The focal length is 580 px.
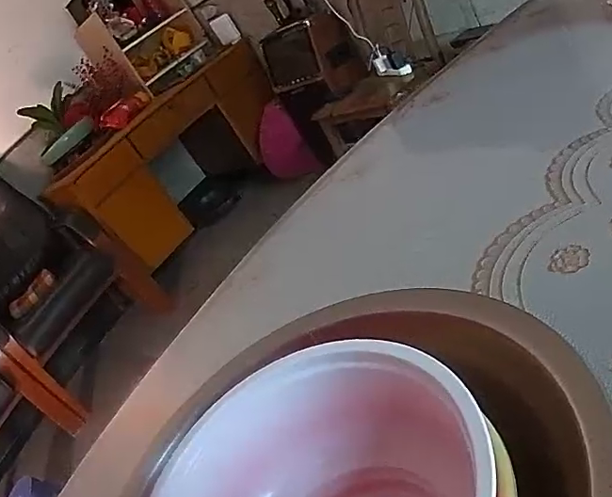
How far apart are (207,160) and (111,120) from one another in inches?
26.79

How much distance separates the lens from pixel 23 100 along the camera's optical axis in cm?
271.8

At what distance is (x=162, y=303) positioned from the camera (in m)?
2.579

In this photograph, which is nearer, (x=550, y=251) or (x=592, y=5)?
(x=550, y=251)

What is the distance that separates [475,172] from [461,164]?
0.021 metres

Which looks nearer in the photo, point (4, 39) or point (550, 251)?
point (550, 251)

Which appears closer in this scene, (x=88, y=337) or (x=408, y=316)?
(x=408, y=316)

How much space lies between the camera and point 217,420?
0.614 feet

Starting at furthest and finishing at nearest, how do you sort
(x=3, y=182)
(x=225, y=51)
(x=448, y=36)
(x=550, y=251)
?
(x=225, y=51)
(x=3, y=182)
(x=448, y=36)
(x=550, y=251)

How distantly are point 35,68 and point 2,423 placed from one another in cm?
175.5

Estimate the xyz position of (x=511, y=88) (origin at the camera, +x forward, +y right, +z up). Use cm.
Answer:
(45.7, 16.2, 14.3)

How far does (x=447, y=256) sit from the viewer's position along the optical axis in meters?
0.302

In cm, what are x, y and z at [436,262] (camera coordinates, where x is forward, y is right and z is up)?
(30.2, 6.8, -0.7)

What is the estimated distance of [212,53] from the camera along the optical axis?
2916 millimetres

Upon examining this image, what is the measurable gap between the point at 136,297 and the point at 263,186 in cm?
86.9

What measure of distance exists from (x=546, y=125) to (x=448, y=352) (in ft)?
0.849

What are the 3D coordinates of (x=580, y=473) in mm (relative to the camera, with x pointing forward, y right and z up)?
(116, 63, -51)

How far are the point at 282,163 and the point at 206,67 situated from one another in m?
0.636

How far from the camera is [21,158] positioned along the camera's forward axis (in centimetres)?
266.1

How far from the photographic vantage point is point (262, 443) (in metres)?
0.189

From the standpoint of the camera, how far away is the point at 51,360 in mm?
2444

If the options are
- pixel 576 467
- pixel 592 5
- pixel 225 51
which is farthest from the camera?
pixel 225 51

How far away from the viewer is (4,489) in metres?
2.236
